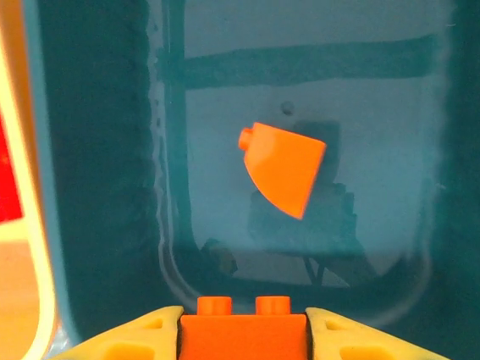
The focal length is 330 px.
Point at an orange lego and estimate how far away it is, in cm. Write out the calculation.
Location: (283, 160)
Endpoints: (244, 158), (313, 181)
Size in pixels = sqrt((313 - 244)**2 + (181 - 158)**2) = 73 px
Physical size ~ 2.9 cm
Distance from the camera = focal length * physical size / size in pixels = 330 * 2.9 / 73 = 13.1 cm
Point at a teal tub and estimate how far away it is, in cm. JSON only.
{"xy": [147, 88], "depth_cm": 16.2}
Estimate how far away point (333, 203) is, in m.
0.160
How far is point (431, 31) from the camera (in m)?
0.140
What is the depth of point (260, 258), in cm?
17.1
